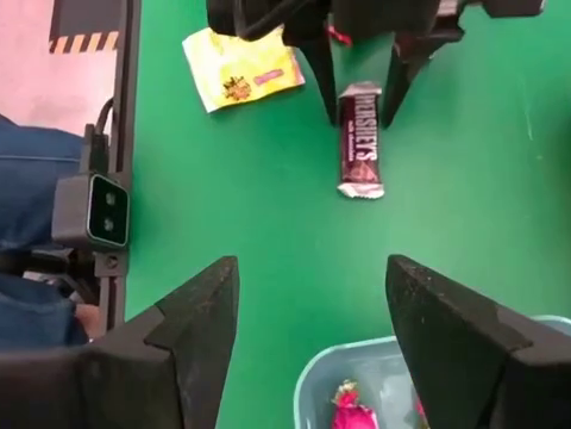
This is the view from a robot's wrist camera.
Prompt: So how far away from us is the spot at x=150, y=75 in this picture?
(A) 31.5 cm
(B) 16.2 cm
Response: A

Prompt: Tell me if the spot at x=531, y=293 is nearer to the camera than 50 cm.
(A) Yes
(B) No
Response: A

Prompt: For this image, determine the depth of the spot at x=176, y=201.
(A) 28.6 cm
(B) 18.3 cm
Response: A

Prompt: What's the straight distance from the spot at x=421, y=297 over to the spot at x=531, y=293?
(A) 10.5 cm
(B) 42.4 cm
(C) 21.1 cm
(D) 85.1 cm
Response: C

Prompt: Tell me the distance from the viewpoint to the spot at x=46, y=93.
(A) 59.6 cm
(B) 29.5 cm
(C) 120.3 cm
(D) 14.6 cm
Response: C

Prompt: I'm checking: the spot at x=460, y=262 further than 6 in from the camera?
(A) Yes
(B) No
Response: A

